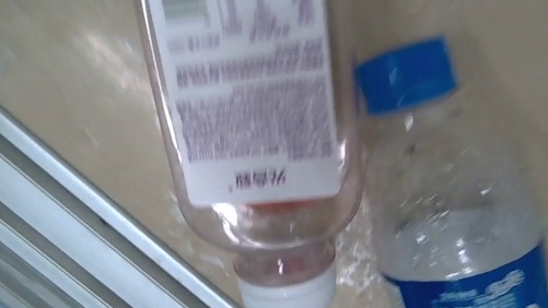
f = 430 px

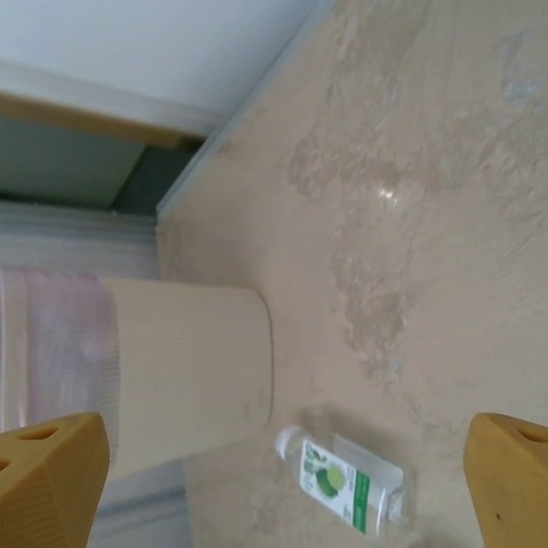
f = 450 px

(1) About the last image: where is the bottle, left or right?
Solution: right
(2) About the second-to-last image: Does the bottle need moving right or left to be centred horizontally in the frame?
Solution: left
